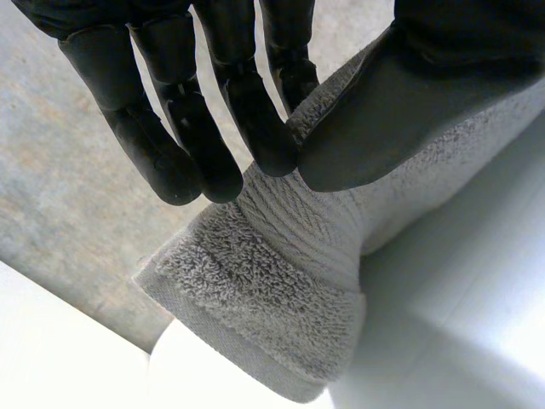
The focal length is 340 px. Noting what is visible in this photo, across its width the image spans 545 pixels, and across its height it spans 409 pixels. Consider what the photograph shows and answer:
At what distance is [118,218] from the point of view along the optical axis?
2.177ft

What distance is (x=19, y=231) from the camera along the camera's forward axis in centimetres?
61.3

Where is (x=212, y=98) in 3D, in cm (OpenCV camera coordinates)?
(-12.7, -22.8, 69.7)

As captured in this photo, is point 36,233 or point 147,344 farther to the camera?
point 147,344

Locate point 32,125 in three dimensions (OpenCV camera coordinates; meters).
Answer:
(-0.439, -0.149, 0.604)

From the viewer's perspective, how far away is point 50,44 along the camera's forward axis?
0.601 meters

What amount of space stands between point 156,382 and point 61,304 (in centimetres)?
24.1

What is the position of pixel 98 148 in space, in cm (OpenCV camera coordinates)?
(-33.7, -11.3, 64.0)

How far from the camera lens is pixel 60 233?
634 mm

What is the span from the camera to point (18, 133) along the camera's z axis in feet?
1.961

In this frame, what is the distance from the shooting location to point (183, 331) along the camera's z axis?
623mm

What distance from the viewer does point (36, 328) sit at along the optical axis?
20.46 inches

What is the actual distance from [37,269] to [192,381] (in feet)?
1.284

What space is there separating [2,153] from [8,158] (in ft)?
0.040

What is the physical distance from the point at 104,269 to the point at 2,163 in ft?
0.857

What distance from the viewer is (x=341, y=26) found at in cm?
77.0

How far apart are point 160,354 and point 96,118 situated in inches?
18.36

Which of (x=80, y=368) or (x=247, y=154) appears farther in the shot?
(x=247, y=154)

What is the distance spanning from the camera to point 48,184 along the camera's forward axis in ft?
2.034

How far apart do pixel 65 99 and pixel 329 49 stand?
0.559 meters

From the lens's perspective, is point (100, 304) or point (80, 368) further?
point (100, 304)
